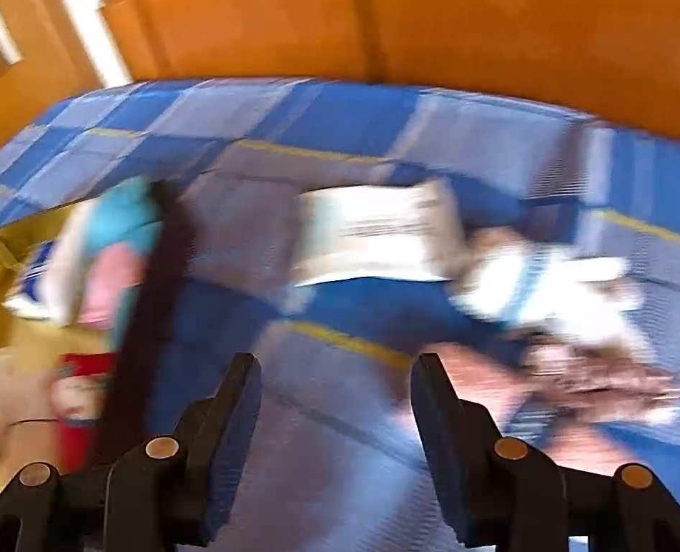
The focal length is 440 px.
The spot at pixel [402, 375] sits 23.7 cm from the camera.
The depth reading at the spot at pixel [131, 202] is 29.8 cm.
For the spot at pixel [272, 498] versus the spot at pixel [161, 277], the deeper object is the spot at pixel [161, 277].
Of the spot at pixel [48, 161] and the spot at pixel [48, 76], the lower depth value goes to the spot at pixel [48, 161].
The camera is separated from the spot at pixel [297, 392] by 24.3 cm.
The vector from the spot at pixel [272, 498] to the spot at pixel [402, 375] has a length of 9.6 cm.
